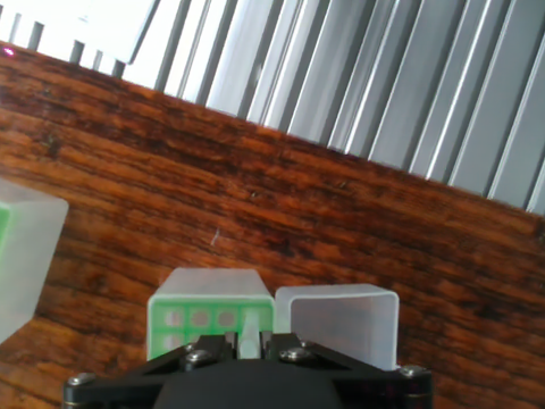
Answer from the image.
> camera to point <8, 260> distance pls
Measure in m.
about 0.367m
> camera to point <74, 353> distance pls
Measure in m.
about 0.483m
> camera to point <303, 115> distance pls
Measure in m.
about 0.480m
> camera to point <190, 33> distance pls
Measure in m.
about 0.470m
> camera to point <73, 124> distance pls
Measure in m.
about 0.469m
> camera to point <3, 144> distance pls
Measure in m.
about 0.467m
